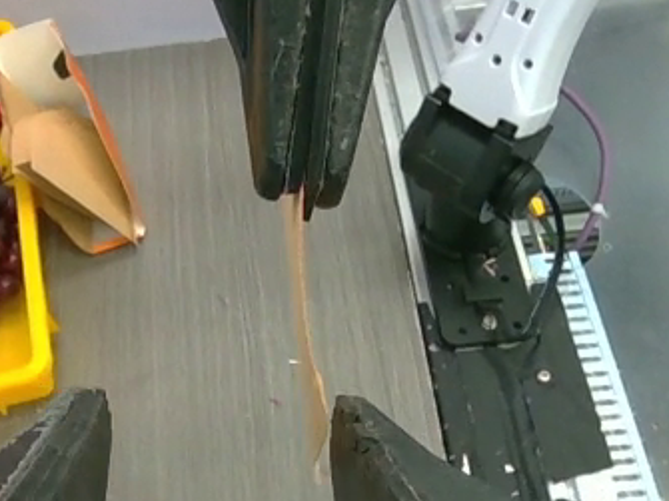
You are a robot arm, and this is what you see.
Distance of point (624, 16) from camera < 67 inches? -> yes
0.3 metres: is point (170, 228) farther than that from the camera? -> yes
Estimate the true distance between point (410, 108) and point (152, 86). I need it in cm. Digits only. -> 24.0
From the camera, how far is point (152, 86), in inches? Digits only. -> 29.1
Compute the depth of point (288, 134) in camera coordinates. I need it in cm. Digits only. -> 11.8
